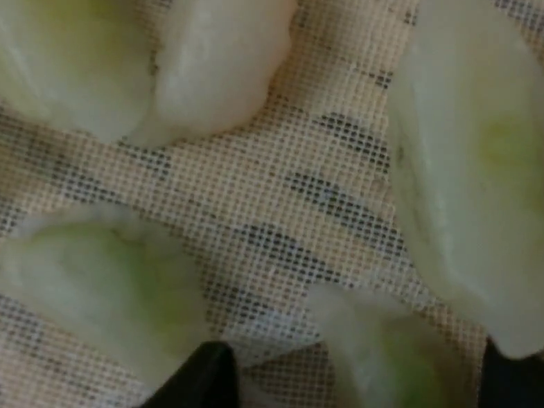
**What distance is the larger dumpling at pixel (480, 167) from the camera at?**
~9.3 cm

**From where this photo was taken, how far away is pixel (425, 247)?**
~9.7 cm

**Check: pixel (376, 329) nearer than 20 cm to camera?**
yep

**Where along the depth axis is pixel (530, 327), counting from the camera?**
~9.1 cm

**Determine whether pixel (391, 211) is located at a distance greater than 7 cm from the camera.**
yep

